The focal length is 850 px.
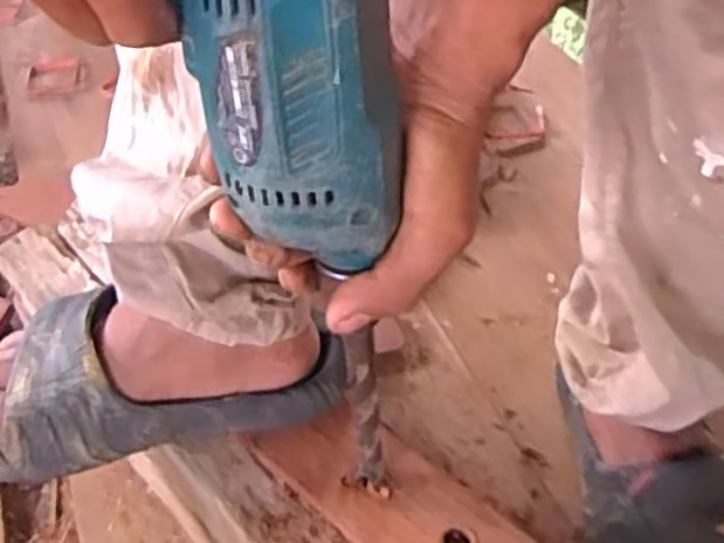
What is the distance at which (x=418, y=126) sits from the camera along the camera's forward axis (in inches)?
13.17

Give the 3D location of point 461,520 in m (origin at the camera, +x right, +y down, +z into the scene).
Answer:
(0.051, 0.133, 0.509)

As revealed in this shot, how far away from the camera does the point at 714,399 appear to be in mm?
583

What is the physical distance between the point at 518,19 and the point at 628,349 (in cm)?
33.5

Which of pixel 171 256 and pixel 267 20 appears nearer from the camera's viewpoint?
pixel 267 20

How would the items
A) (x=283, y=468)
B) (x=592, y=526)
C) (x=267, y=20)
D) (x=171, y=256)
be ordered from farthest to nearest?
(x=592, y=526)
(x=283, y=468)
(x=171, y=256)
(x=267, y=20)

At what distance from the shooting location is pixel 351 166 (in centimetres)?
31.1

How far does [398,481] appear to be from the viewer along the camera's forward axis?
528 mm

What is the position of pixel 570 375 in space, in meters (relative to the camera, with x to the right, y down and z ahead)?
(0.138, 0.066, 0.624)

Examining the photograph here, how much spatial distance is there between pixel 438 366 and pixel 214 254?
0.352 meters

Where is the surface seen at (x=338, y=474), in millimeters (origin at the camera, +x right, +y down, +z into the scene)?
(-17, 115, 522)

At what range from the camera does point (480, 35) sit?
0.324 meters

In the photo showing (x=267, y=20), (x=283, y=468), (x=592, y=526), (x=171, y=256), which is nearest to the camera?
(x=267, y=20)

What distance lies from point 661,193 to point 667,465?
0.194 meters

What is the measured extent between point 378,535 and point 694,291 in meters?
0.253

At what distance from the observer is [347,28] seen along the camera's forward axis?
0.875 feet

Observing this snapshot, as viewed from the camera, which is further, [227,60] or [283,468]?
[283,468]

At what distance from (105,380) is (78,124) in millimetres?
602

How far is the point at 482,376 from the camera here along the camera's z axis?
2.518 ft

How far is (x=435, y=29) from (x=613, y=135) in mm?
237

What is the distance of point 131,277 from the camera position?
449 mm

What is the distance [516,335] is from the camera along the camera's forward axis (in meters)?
0.788
